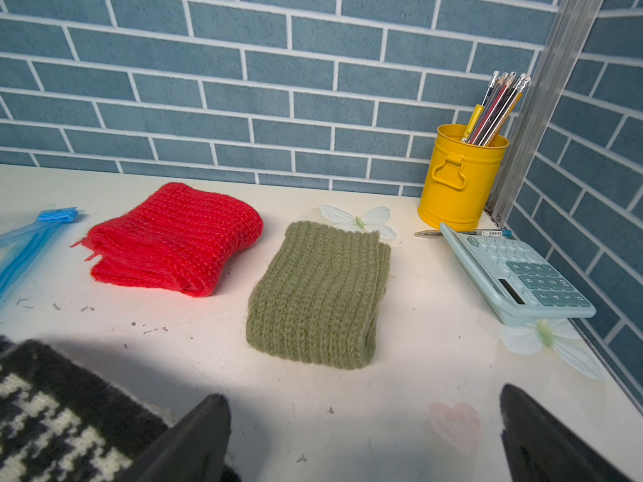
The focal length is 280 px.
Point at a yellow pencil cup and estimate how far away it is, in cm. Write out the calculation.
Location: (462, 169)
Endpoints: (428, 170), (491, 188)
Size in the image = sqrt((491 - 428)^2 + (188 - 170)^2) = 66 px
True size: about 8.7 cm
Distance = focal length * true size / size in the image = 280 * 8.7 / 66 = 36.9 cm
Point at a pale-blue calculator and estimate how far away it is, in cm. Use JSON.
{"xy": [526, 290], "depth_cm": 29.1}
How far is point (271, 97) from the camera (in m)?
0.414
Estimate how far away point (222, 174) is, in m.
0.469
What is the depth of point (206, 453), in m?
0.083
